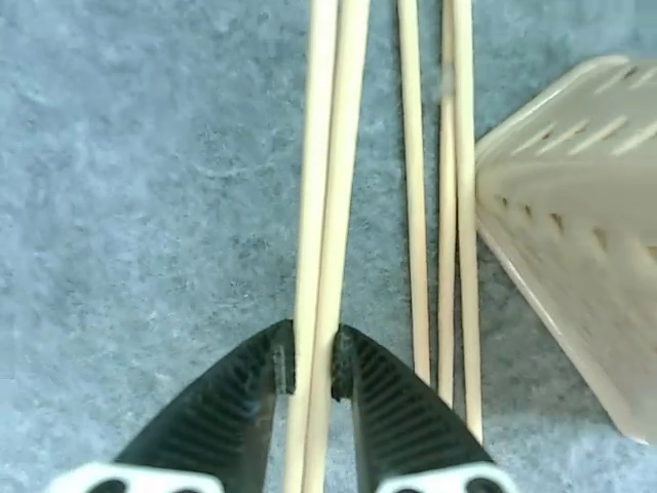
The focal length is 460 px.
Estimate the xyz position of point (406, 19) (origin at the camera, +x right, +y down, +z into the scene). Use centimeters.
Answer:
(2.1, -7.2, 14.6)

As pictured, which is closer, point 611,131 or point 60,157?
point 611,131

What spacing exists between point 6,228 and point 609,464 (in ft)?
0.809

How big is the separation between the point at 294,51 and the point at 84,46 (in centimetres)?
6.5

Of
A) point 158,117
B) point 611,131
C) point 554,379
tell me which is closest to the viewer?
point 611,131

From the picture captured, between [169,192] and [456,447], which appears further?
[169,192]

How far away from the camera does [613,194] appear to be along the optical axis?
0.084 m

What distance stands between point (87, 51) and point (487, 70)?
0.128 metres

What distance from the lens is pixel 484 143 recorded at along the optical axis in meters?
0.158

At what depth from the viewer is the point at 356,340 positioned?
0.389 feet

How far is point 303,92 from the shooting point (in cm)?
15.2

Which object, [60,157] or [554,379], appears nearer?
[60,157]

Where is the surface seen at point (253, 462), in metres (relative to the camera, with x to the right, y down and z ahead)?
(-0.016, 0.039, 0.084)

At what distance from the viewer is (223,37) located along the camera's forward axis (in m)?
0.147

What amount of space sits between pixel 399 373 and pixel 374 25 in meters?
0.108

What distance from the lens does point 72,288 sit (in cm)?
16.3

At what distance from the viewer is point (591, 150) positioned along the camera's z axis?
0.098m

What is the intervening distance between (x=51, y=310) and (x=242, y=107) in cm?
9.9

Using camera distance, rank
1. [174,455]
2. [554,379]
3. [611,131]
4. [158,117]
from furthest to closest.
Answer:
[554,379]
[158,117]
[611,131]
[174,455]

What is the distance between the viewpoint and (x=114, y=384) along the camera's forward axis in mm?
172

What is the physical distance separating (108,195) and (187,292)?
0.137 feet

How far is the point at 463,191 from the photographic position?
159 millimetres

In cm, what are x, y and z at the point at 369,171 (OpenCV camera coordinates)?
(1.0, -2.6, 15.9)
